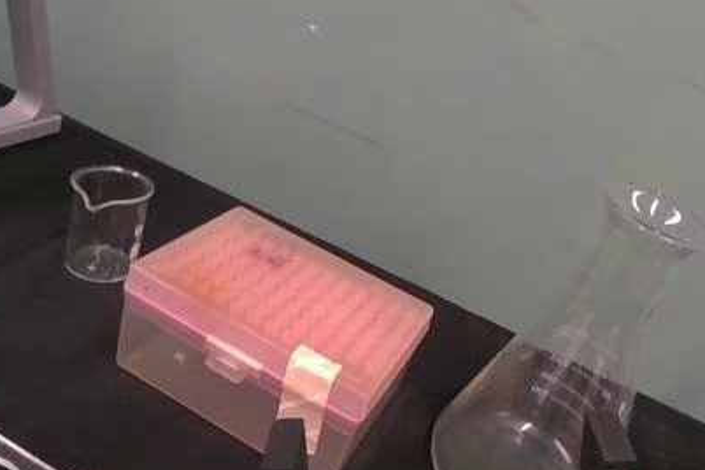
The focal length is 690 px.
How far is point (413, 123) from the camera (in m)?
0.687
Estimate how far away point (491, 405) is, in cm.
28.8
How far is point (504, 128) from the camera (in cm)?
65.8
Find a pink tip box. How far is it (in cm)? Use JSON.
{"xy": [241, 291], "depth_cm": 30.0}
